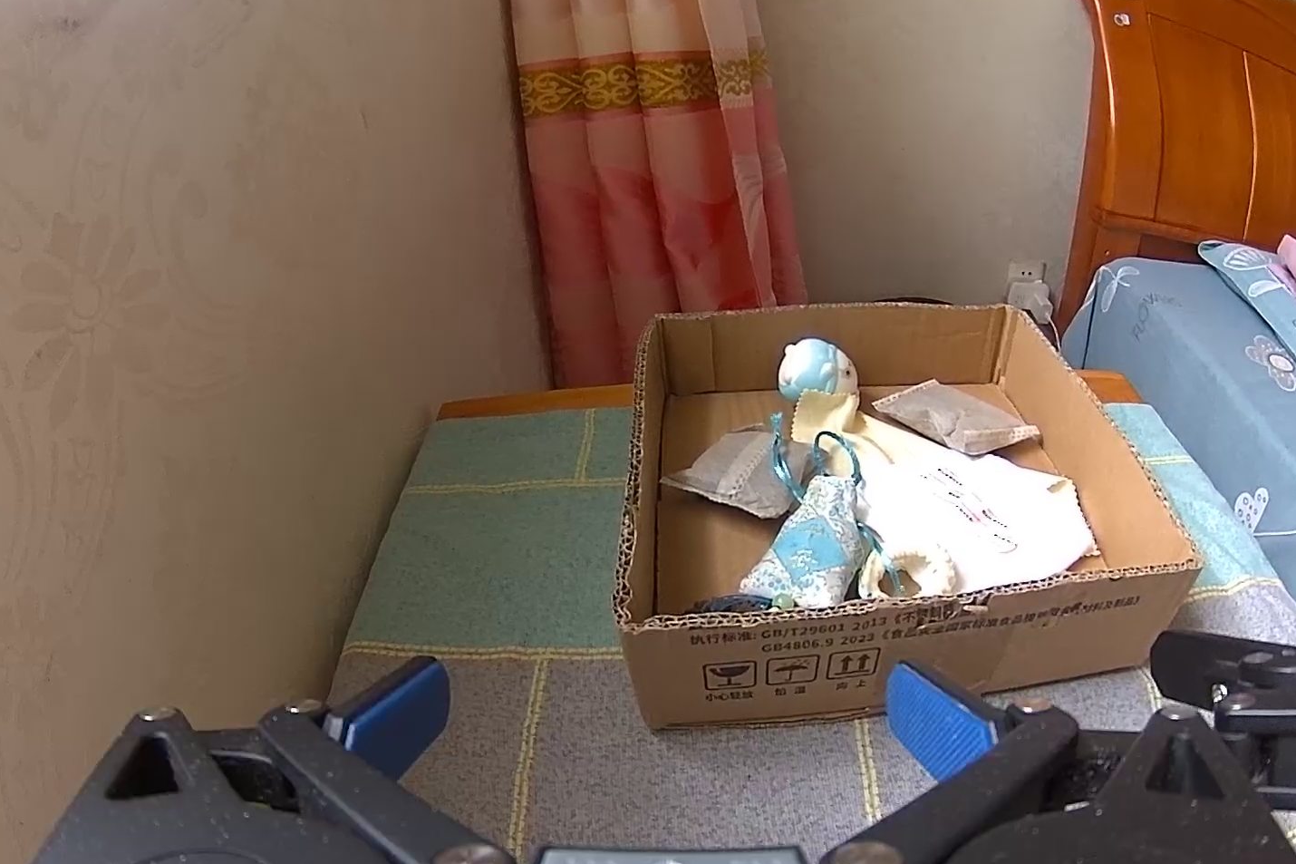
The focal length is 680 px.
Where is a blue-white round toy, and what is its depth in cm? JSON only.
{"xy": [814, 363], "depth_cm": 38.8}
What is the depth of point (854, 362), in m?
0.427
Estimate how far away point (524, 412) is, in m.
0.467
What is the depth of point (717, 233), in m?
0.780
